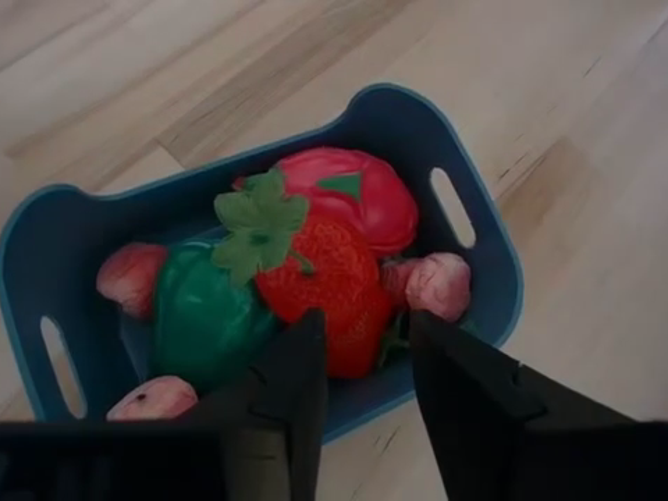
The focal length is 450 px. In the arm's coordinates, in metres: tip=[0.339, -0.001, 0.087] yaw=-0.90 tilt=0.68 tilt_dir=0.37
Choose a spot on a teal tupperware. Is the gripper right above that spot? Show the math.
Teal tupperware: at (486, 249)
Where the gripper would land: (302, 358)
Offset right in the image ~ 0.058 m
Offset up in the image ~ 0.037 m
Image right, in the arm's axes = (cos(yaw), sin(yaw)) = (cos(-0.90), sin(-0.90)) = (0.622, -0.783)
Image up, in the arm's axes = (-sin(yaw), cos(yaw)) = (0.783, 0.622)
Move = offset right * image right + offset up * image up = 0.058 * (0.622, -0.783) + 0.037 * (0.783, 0.622) = (0.065, -0.022) m
Goal = tip + move = (0.339, -0.001) + (0.065, -0.022) = (0.404, -0.023) m
Distance to move = sqrt(0.065**2 + (-0.022)**2) = 0.069 m
Lined up (within 0.02 m)? 0.069 >= 0.02, so no
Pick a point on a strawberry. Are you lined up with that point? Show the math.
Strawberry: at (324, 285)
Where the gripper would land: (302, 358)
Offset right in the image ~ -0.004 m
Offset up in the image ~ 0.020 m
Image right, in the arm's axes = (cos(yaw), sin(yaw)) = (cos(-0.90), sin(-0.90)) = (0.622, -0.783)
Image up, in the arm's axes = (-sin(yaw), cos(yaw)) = (0.783, 0.622)
Move = offset right * image right + offset up * image up = -0.004 * (0.622, -0.783) + 0.020 * (0.783, 0.622) = (0.013, 0.016) m
Goal = tip + move = (0.339, -0.001) + (0.013, 0.016) = (0.352, 0.015) m
Distance to move = sqrt(0.013**2 + 0.016**2) = 0.021 m
Lined up (within 0.02 m)? 0.021 >= 0.02, so no
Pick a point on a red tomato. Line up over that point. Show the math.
Red tomato: at (351, 194)
Where the gripper would land: (302, 358)
Offset right in the image ~ 0.007 m
Offset up in the image ~ 0.053 m
Image right, in the arm's axes = (cos(yaw), sin(yaw)) = (cos(-0.90), sin(-0.90)) = (0.622, -0.783)
Image up, in the arm's axes = (-sin(yaw), cos(yaw)) = (0.783, 0.622)
Move = offset right * image right + offset up * image up = 0.007 * (0.622, -0.783) + 0.053 * (0.783, 0.622) = (0.046, 0.027) m
Goal = tip + move = (0.339, -0.001) + (0.046, 0.027) = (0.385, 0.026) m
Distance to move = sqrt(0.046**2 + 0.027**2) = 0.053 m
Lined up before moving (within 0.02 m)? 0.053 >= 0.02, so no
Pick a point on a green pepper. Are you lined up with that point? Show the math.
Green pepper: at (206, 313)
Where the gripper would land: (302, 358)
Offset right in the image ~ -0.041 m
Offset up in the image ~ 0.011 m
Image right, in the arm's axes = (cos(yaw), sin(yaw)) = (cos(-0.90), sin(-0.90)) = (0.622, -0.783)
Image up, in the arm's axes = (-sin(yaw), cos(yaw)) = (0.783, 0.622)
Move = offset right * image right + offset up * image up = -0.041 * (0.622, -0.783) + 0.011 * (0.783, 0.622) = (-0.017, 0.039) m
Goal = tip + move = (0.339, -0.001) + (-0.017, 0.039) = (0.322, 0.038) m
Distance to move = sqrt((-0.017)**2 + 0.039**2) = 0.043 m
Lined up (within 0.02 m)? 0.043 >= 0.02, so no
